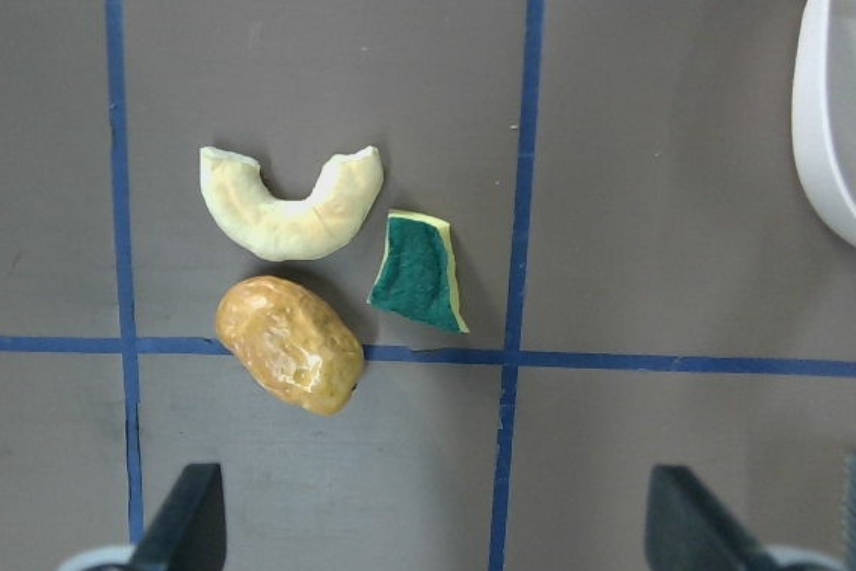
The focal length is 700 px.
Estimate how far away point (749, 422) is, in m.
0.425
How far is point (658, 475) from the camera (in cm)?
13.5
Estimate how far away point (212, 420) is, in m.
0.444
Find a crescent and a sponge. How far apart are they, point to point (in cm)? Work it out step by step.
Crescent: pixel (290, 212), depth ≈ 39.2 cm
Sponge: pixel (418, 269), depth ≈ 39.7 cm
Offset in the image plane ≈ 7.9 cm
Depth offset = 39.7 - 39.2 = 0.5 cm
Straight-line distance = √(offset in the image plane² + depth offset²) = √(7.9² + 0.5²) = 7.9 cm
